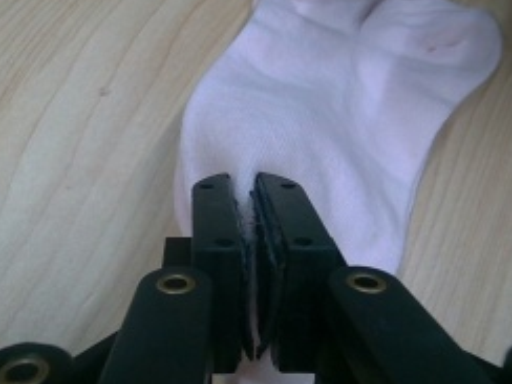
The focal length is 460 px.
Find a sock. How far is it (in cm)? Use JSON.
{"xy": [332, 95], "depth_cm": 16.8}
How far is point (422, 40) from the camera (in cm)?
18.6
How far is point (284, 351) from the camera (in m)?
0.085
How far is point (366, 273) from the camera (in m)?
0.076
